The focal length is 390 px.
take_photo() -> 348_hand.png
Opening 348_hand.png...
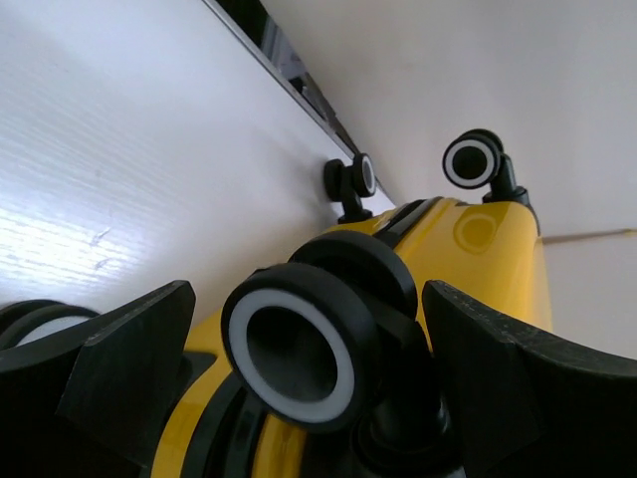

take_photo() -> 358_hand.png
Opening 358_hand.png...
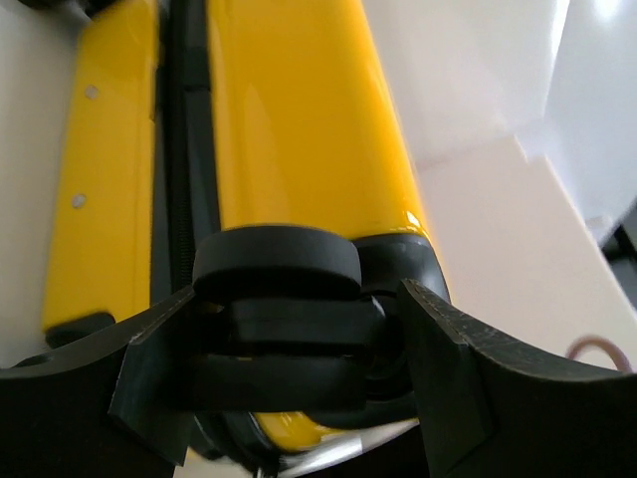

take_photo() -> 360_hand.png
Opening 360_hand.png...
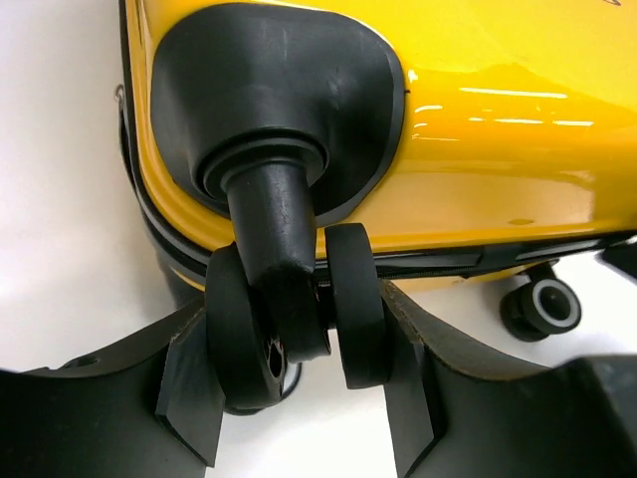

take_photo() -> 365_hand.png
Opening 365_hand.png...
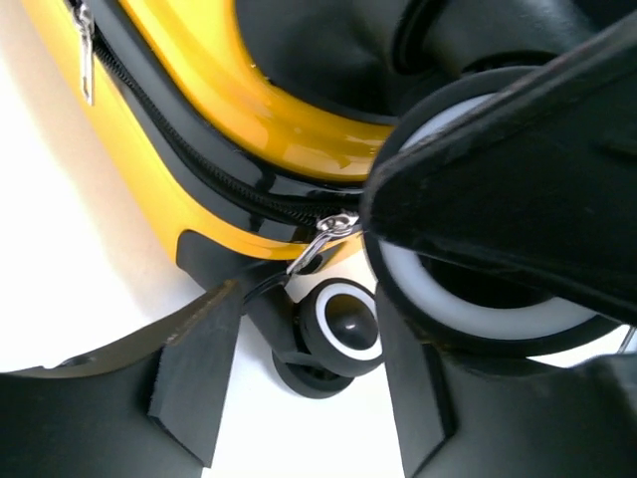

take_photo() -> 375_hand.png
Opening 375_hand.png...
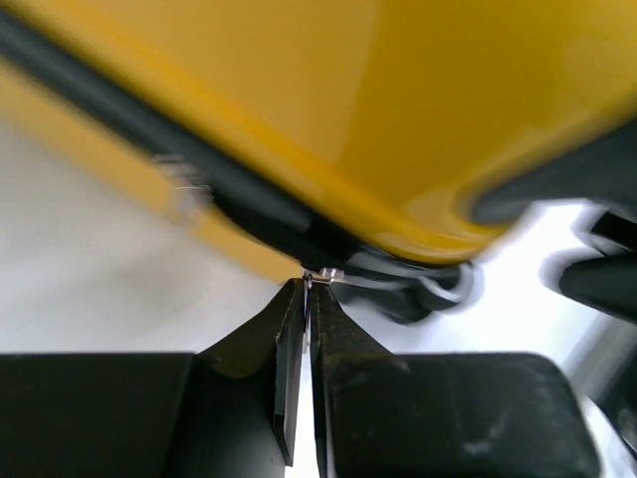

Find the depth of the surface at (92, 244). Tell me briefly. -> Somewhere near 8.3 in.
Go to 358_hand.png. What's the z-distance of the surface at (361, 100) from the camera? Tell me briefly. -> Close to 8.6 in.
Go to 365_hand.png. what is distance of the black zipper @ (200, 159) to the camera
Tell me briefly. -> It's 5.3 in away.
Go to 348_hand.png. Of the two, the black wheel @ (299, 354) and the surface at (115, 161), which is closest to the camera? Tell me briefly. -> the black wheel @ (299, 354)
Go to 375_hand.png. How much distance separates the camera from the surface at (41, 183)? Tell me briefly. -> About 8.2 in from the camera.
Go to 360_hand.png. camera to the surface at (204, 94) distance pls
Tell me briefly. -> 3.7 in from the camera.
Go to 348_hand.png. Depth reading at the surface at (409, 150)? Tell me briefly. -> It's about 23.2 in away.
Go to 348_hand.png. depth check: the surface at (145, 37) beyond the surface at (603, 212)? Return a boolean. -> false
